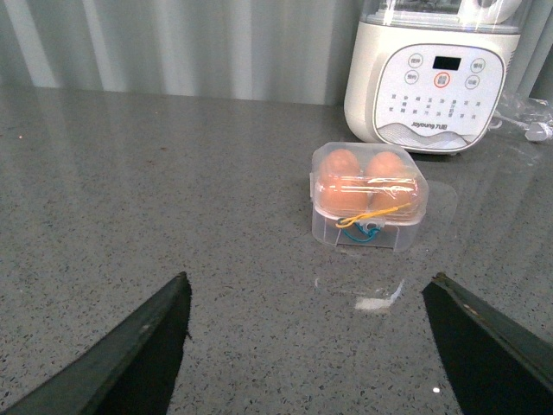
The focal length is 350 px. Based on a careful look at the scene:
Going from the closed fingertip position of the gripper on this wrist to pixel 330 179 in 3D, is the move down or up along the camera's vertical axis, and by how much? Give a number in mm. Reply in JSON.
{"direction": "up", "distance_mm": 51}

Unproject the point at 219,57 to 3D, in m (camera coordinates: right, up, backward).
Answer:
(-0.115, 0.318, -0.703)

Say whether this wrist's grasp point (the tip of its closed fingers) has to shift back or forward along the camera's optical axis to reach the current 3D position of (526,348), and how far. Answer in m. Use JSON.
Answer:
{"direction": "back", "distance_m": 0.033}

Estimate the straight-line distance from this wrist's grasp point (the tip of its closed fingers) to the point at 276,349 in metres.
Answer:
0.14

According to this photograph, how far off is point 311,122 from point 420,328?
457 millimetres

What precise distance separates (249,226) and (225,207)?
0.143 ft

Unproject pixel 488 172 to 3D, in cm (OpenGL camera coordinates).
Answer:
(29.6, 5.6, -47.7)

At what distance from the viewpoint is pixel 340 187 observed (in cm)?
30.1

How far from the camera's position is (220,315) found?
0.806 feet

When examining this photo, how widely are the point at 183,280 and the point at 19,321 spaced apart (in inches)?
8.36

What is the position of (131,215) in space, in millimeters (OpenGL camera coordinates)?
(-145, -3, -347)

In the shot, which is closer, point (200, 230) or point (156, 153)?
point (200, 230)

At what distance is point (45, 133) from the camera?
1.726 ft

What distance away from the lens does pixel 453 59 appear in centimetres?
41.4

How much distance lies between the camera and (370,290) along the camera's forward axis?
0.27 m

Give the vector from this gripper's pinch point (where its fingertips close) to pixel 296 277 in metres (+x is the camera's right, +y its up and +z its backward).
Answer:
(0.008, -0.031, -0.181)

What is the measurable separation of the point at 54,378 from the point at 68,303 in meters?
0.22

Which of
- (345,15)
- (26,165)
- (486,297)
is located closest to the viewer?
(486,297)

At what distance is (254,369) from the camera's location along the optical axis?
0.695ft

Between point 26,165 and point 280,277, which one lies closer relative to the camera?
point 280,277

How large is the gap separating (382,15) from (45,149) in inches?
19.30

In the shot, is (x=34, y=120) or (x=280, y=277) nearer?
(x=280, y=277)

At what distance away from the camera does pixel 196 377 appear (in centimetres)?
20.6

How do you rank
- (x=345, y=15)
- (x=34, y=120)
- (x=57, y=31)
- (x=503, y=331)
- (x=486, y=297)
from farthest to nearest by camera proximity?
1. (x=57, y=31)
2. (x=345, y=15)
3. (x=34, y=120)
4. (x=486, y=297)
5. (x=503, y=331)

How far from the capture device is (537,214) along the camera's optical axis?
1.270 ft

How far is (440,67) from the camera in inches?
16.56

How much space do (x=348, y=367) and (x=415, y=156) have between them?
0.38 meters
